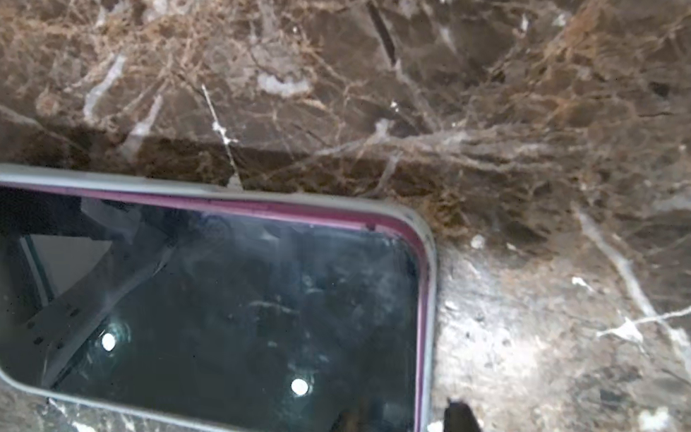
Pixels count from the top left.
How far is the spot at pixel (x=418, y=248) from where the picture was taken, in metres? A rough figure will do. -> 0.12 m
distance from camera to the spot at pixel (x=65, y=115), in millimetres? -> 158 mm
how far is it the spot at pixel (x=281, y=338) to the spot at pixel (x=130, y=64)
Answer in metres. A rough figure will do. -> 0.09 m
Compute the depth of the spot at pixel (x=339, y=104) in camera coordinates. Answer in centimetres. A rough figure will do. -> 13 cm
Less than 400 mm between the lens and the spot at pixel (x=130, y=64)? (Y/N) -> Y
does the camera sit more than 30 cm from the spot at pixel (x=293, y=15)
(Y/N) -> N
